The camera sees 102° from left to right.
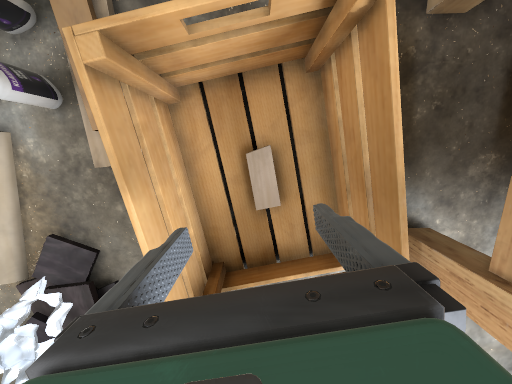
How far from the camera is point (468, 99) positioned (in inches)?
15.59

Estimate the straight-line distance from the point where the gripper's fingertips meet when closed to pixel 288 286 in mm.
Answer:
115

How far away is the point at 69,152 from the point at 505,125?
86.5 centimetres

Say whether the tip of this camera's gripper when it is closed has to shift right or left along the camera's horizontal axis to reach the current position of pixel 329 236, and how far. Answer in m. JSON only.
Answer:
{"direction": "right", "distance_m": 0.054}

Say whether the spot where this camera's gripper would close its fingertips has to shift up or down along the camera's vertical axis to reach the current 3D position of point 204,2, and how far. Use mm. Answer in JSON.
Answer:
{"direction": "up", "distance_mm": 201}

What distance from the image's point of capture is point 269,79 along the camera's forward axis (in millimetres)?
378

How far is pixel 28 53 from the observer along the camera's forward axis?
0.379 metres

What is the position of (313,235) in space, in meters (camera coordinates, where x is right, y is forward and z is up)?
(0.123, 0.443, -0.093)

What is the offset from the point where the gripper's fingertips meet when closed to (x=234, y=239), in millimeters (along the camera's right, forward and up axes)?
(-42, 262, -70)

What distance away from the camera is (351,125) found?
29.5 cm

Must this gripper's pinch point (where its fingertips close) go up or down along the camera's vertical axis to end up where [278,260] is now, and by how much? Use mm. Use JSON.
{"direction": "down", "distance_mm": 123}

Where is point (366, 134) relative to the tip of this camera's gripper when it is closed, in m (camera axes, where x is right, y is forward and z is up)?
(0.150, 0.093, 0.108)

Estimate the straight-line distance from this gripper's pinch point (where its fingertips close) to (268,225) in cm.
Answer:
26.0

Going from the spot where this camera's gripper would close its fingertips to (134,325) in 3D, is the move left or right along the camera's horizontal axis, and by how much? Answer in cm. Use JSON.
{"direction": "left", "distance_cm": 3.4}

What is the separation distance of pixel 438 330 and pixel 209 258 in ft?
1.414

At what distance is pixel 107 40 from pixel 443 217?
0.632 metres

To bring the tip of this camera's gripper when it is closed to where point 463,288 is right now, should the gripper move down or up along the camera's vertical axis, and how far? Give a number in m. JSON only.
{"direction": "down", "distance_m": 0.111}

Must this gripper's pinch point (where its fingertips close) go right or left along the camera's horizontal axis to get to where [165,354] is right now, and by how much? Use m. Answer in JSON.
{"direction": "left", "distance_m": 0.020}

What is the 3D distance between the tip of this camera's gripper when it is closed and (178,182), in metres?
0.225

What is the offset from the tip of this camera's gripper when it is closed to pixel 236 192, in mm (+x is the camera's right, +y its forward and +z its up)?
(-36, 240, 31)
